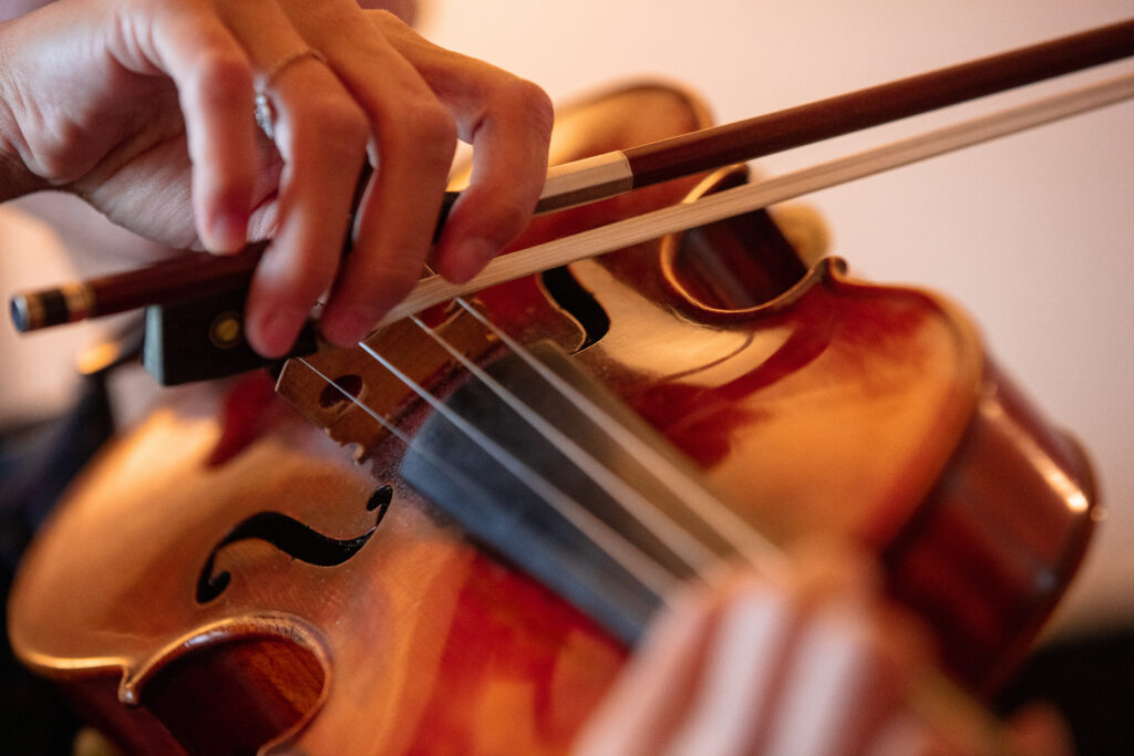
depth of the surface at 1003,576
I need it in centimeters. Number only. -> 22.0
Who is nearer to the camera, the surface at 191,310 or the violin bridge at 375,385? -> surface at 191,310
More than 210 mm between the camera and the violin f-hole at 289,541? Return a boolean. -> True
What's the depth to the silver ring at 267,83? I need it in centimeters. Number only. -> 25.3
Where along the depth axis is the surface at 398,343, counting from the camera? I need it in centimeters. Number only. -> 28.2
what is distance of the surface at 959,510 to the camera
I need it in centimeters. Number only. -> 21.9
